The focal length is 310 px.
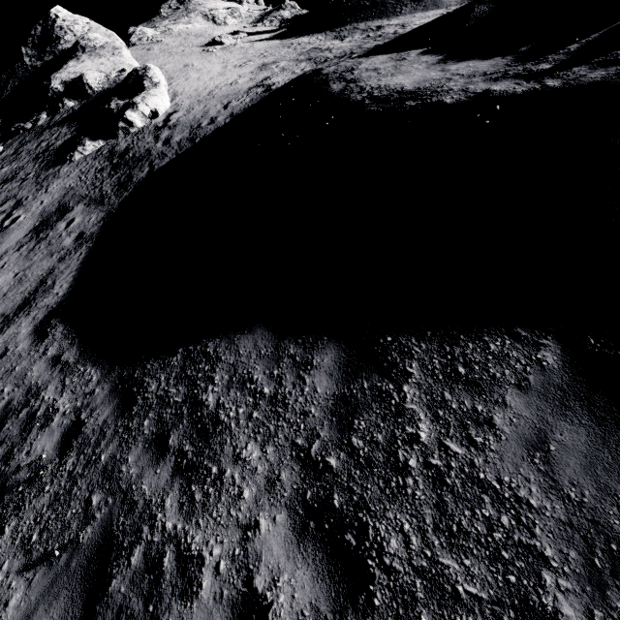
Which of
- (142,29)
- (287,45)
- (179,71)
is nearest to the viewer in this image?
(179,71)

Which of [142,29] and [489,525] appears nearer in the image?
[489,525]

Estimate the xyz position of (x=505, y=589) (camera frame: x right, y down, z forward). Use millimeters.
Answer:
(1582, 2264, 2512)

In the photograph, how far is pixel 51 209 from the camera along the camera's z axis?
559 inches

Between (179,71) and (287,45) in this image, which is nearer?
(179,71)

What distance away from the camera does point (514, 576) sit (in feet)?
8.32

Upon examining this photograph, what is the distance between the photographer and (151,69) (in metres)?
22.9

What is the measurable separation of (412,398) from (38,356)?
7859mm

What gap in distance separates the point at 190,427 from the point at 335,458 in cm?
210

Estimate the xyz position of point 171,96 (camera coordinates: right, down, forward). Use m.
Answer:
(-9.64, -14.91, 21.64)

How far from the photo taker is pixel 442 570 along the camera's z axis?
2.70 metres

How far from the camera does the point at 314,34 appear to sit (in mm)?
32344

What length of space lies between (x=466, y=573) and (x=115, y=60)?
41.5m

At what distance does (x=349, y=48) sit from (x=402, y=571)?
1139 inches

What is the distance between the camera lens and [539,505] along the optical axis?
2752mm

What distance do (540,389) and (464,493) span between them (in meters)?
1.36

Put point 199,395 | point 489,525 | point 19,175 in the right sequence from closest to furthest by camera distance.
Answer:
point 489,525 → point 199,395 → point 19,175

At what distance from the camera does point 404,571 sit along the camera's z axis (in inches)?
109

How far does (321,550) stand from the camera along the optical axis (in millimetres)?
3049

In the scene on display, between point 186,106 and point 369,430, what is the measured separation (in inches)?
912

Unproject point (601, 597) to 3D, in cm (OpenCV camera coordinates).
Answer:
(219, 216, 233)

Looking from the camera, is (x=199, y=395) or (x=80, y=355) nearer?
(x=199, y=395)

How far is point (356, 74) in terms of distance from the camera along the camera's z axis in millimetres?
10359
